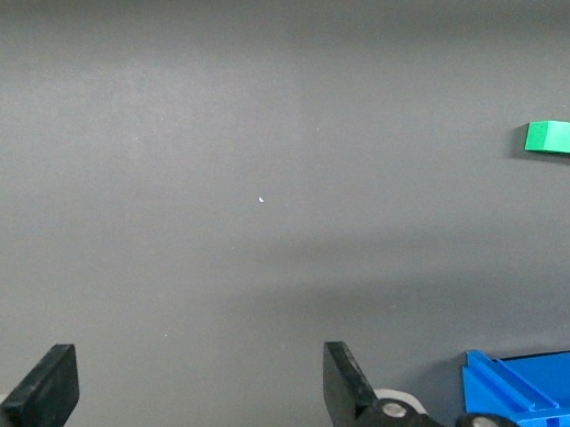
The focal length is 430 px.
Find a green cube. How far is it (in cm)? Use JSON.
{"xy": [551, 137], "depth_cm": 50.3}
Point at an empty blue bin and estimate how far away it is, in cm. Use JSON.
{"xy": [522, 393], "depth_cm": 47.1}
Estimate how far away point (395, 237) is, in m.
0.56
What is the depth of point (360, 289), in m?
0.57
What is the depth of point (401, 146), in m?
0.54
